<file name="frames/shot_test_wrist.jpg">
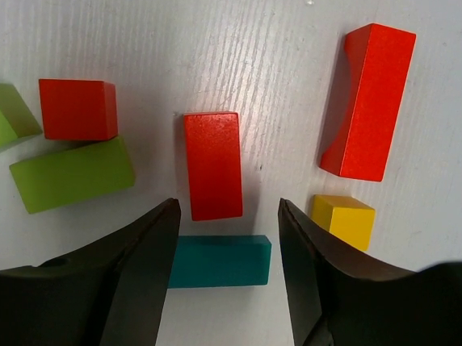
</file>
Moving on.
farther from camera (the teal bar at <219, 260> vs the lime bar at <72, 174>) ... teal bar
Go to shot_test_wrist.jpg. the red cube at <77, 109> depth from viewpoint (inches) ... 5.2
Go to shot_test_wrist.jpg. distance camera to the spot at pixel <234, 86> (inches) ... 6.4
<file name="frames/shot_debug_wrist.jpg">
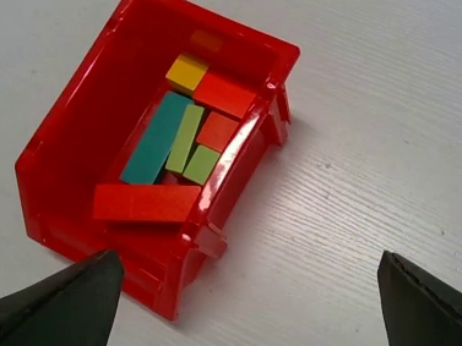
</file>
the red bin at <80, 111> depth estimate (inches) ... 12.3
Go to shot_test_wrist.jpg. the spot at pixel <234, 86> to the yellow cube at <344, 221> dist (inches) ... 3.6
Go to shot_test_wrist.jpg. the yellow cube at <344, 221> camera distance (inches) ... 6.4
